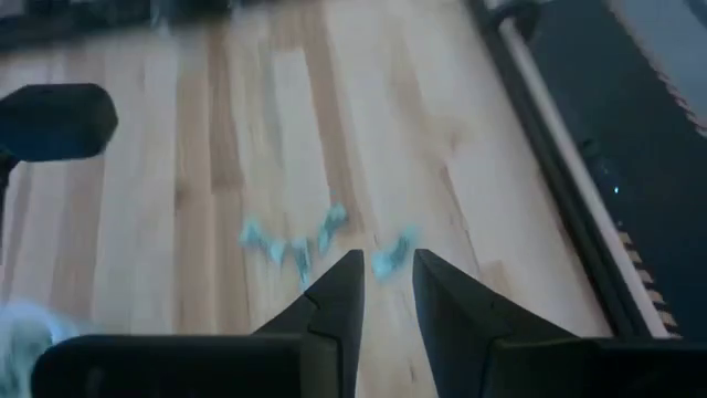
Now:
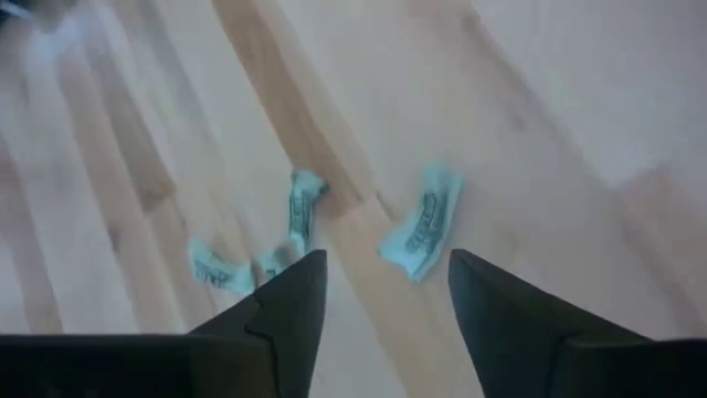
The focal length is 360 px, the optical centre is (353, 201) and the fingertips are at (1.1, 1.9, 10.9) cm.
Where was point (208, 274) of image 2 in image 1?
[255, 241]
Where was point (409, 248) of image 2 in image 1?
[385, 262]
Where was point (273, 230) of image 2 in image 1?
[306, 228]
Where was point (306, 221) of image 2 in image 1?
[331, 231]
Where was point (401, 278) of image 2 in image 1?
[373, 278]
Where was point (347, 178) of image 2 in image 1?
[359, 213]
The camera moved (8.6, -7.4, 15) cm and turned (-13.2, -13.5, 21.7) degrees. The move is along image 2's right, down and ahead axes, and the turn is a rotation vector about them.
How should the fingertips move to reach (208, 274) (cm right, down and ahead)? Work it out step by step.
Match in image 1: (255, 241)
Lens distortion: small
Without the rotation = (255, 241) rotated by (13.2, 13.5, -21.7) degrees = (346, 176)
Parallax in x = 346 - 208 = 138 px
Pixels from centre = 346 - 353 = -7 px
Depth = (focal length * move right - pixels from centre * move ahead) / parallax = (360 * 8.6 - (-7) * 15) / 138 = (3096 - (-105)) / 138 = 3201 / 138 = 23.2 cm
Right of the camera = (x - centre x) * depth / focal length = (208 - 353) * 23.2 / 360 = -9.3 cm
Down from the camera = (y - centre y) * depth / focal length = (274 - 201) * 23.2 / 360 = 4.7 cm
Offset = (right, down, depth) - fingertips = (-9.3, 4.7, 23.2) - (1.1, 1.9, 10.9) = (-10.4, 2.8, 12.3) cm
Between the fingers? no
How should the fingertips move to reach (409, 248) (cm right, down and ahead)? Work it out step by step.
Match in image 1: (385, 262)
Lens distortion: small
Without the rotation = (385, 262) rotated by (13.2, 13.5, -21.7) degrees = (477, 148)
Parallax in y = 148 - 248 = -100 px
Pixels from centre = 148 - 201 = -53 px
Depth = (focal length * move down - pixels from centre * move ahead) / parallax = (360 * (-7.4) - (-53) * 15) / (-100) = (-2664 - (-795)) / (-100) = -1869 / (-100) = 18.7 cm
Right of the camera = (x - centre x) * depth / focal length = (409 - 353) * 18.7 / 360 = 2.9 cm
Down from the camera = (y - centre y) * depth / focal length = (248 - 201) * 18.7 / 360 = 2.4 cm
Offset = (right, down, depth) - fingertips = (2.9, 2.4, 18.7) - (1.1, 1.9, 10.9) = (1.8, 0.5, 7.8) cm
Between the fingers? no
